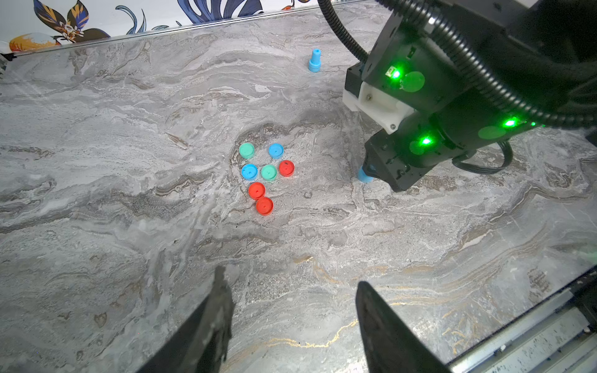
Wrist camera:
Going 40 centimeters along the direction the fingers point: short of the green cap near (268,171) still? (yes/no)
No.
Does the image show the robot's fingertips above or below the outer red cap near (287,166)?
Below.
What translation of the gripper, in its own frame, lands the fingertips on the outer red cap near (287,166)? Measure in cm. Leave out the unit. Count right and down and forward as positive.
-1.1, 5.8, 25.9
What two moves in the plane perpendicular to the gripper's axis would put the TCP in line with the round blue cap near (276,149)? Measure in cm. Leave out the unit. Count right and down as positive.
-2.9, 3.9
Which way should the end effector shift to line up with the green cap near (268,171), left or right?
left
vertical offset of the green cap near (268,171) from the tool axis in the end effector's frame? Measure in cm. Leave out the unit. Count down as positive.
6.3
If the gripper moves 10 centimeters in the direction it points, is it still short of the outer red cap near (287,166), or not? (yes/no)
Yes.
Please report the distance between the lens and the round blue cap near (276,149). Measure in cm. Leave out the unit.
36.5
